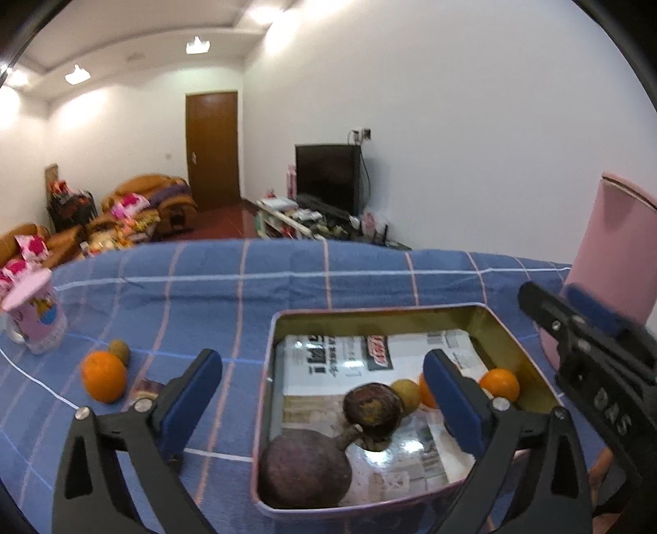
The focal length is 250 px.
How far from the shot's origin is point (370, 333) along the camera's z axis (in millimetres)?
223

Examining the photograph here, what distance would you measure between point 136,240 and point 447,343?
1.93 meters

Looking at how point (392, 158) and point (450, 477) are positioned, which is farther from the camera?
point (392, 158)

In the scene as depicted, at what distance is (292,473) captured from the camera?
0.290ft

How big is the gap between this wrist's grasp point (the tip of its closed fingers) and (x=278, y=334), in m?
0.08

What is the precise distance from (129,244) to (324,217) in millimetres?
1406

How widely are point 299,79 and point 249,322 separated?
251.8 cm

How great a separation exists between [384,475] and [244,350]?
16.0cm

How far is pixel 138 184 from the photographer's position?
275.6 centimetres

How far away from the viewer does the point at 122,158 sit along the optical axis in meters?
2.66

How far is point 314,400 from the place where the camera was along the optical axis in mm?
176

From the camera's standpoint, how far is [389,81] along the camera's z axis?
108.3 centimetres

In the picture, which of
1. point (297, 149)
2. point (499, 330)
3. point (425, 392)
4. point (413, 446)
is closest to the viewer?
point (413, 446)

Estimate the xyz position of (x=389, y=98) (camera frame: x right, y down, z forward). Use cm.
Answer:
(39.4, -105.6, 114.1)

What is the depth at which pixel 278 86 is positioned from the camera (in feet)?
7.22

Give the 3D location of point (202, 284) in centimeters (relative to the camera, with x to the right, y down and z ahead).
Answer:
(-12.7, 0.4, 25.0)

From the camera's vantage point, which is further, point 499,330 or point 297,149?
point 297,149

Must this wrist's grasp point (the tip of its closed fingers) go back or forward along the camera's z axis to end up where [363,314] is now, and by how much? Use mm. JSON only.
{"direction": "forward", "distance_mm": 78}

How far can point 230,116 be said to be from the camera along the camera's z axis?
3.37 m

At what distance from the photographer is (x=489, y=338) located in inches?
7.77

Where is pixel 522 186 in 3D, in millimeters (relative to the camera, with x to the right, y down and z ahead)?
(802, -376, 709)

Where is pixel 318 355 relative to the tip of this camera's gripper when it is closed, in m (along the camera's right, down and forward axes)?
(-0.002, 0.030, 0.080)

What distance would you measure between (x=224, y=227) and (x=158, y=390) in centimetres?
326.2

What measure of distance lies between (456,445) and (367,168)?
5.248ft

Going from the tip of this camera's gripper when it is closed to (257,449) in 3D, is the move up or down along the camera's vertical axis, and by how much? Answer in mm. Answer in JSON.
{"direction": "down", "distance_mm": 47}

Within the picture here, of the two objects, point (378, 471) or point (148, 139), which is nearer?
point (378, 471)

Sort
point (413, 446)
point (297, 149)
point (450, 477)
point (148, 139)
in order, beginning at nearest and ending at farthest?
1. point (450, 477)
2. point (413, 446)
3. point (297, 149)
4. point (148, 139)
